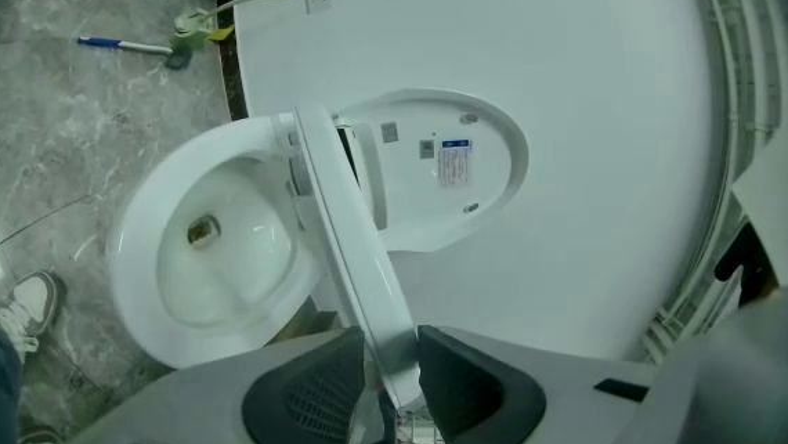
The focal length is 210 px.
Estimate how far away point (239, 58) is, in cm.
53.9
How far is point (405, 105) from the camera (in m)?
0.478
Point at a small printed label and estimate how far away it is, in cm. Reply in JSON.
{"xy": [455, 152], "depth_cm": 54.9}
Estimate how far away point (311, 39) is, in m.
0.508
